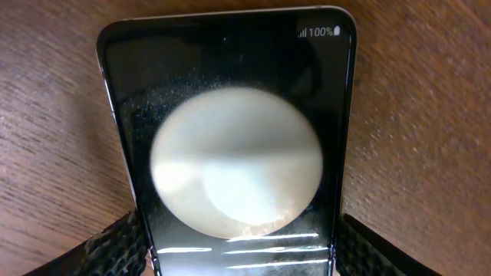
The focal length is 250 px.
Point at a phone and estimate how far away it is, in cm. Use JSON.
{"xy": [277, 50], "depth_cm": 7.4}
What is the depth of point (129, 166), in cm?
8.6
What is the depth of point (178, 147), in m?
0.082
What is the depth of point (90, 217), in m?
0.098
